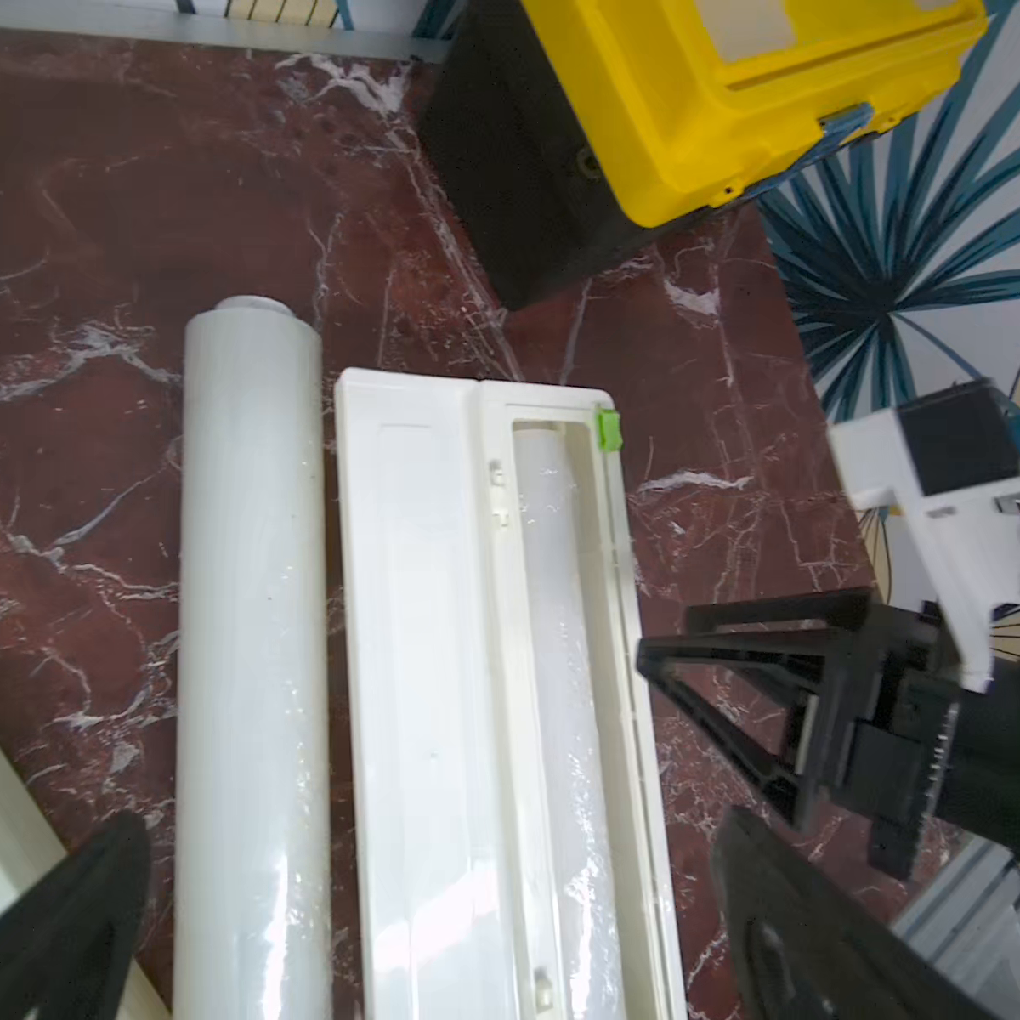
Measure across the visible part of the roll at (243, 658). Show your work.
True span: about 6.3 cm
Edge pixels: (179, 658), (325, 658)
Span in the image = 325 - 179 = 146 px
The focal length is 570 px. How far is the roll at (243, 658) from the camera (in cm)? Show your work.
Depth = focal length * true span / span in the image = 570 * 6.3 / 146 = 24.6 cm
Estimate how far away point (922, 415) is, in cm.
19.2
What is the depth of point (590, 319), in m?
0.44
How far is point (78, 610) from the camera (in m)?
0.28
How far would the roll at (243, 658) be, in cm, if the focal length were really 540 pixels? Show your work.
Depth = focal length * true span / span in the image = 540 * 6.3 / 146 = 23.3 cm
